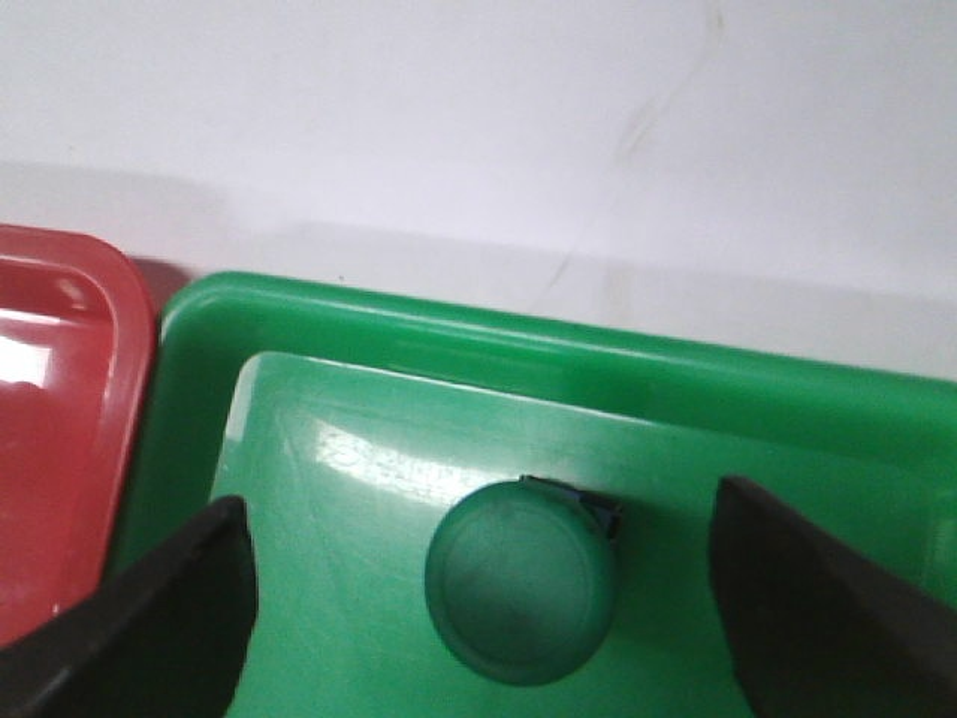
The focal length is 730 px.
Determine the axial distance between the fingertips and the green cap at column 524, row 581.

0.021 m

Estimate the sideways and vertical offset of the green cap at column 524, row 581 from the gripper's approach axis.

right by 0.007 m and down by 0.024 m

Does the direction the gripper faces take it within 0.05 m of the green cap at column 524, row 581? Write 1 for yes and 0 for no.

1

